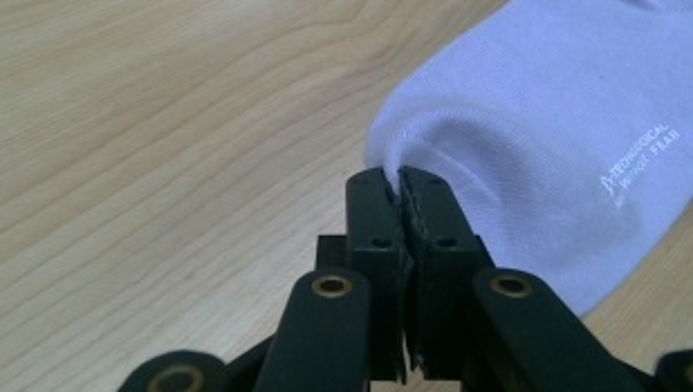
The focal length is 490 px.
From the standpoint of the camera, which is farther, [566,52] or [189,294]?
[189,294]

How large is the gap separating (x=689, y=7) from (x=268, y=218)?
0.170m

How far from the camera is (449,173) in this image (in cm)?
10.6

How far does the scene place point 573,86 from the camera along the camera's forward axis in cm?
14.1

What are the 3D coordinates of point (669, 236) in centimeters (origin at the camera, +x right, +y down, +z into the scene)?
(13.1, 1.6, 19.8)

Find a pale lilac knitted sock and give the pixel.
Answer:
(586, 124)

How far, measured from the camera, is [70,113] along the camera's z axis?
19.6 centimetres

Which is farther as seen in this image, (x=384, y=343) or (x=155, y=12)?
(x=155, y=12)

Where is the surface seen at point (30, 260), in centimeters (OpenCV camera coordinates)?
(-11.2, 2.3, 17.1)

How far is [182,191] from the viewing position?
0.187 m

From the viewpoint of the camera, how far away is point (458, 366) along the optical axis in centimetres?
8.0

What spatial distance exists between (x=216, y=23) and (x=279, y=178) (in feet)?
0.278

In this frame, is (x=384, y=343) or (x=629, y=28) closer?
(x=384, y=343)

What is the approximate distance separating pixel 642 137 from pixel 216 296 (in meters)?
0.145

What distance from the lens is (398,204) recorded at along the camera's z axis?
0.097 meters

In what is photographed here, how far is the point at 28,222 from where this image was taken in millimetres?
176

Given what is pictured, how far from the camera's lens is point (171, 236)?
0.179 metres

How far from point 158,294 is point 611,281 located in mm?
140
